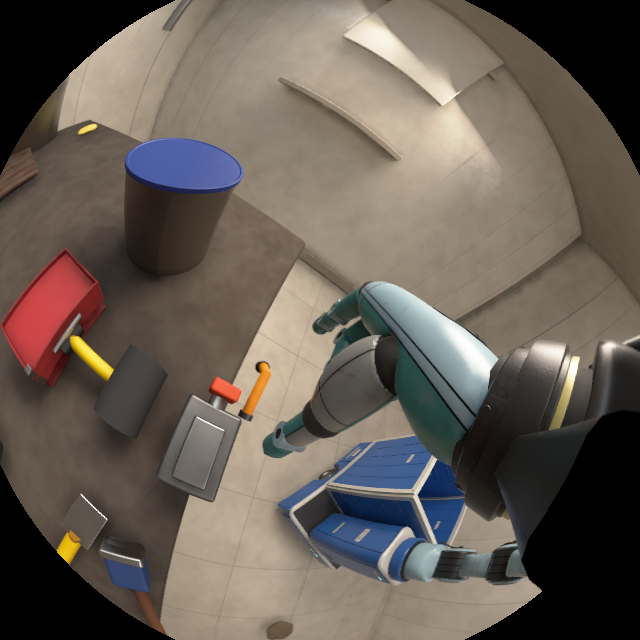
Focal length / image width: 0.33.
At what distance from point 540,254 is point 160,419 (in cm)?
254.4

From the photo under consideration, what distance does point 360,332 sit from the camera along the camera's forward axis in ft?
0.572

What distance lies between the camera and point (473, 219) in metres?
1.190

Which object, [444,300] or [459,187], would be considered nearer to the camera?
[459,187]

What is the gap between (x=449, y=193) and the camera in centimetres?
112.2

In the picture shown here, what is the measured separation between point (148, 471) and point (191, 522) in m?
0.826

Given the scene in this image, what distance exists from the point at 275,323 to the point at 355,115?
4.959ft

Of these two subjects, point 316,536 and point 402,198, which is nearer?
point 316,536

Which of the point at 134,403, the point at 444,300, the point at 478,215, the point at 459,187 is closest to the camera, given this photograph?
the point at 134,403

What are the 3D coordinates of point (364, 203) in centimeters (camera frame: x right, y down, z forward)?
(32.5, -85.2, 136.3)

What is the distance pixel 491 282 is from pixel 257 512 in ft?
8.044

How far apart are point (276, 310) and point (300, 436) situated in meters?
1.338

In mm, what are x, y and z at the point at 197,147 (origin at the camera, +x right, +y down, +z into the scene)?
(-239, -337, 265)

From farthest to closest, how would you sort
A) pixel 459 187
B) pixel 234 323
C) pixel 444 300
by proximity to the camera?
1. pixel 444 300
2. pixel 459 187
3. pixel 234 323

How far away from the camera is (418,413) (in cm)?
6.1

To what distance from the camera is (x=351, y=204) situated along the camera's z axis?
139.1 cm

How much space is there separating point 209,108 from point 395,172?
60.54 inches

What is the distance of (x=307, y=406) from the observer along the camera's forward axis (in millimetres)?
116

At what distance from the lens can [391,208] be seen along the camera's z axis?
1.340 metres

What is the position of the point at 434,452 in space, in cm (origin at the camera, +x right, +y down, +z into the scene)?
(4.1, 4.7, 5.7)

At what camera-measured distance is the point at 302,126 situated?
100.7 centimetres

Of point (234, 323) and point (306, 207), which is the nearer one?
point (234, 323)

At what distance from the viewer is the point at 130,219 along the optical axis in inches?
8.68
